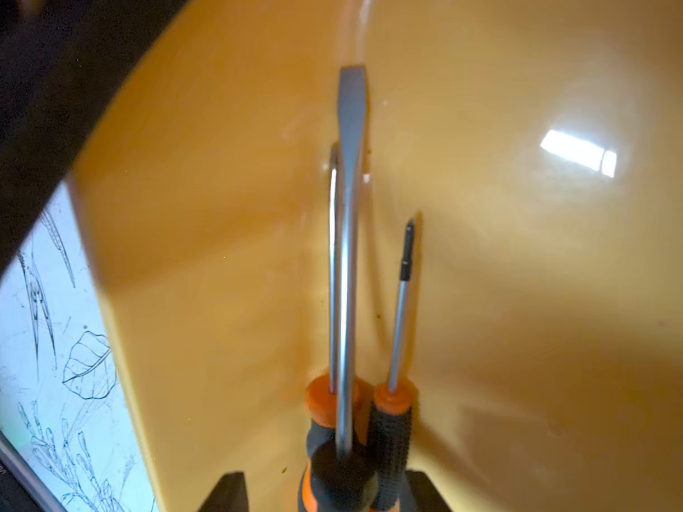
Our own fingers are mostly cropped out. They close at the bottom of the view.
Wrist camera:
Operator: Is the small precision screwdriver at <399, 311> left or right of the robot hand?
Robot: Right
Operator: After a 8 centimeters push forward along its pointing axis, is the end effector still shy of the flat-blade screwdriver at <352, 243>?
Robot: No
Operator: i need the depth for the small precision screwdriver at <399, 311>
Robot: 11.2 centimeters
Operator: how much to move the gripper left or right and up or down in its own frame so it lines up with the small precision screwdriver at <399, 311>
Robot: Right by 2.2 centimeters and up by 3.0 centimeters
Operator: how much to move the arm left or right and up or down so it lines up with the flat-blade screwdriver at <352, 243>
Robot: Right by 0.8 centimeters and up by 4.9 centimeters
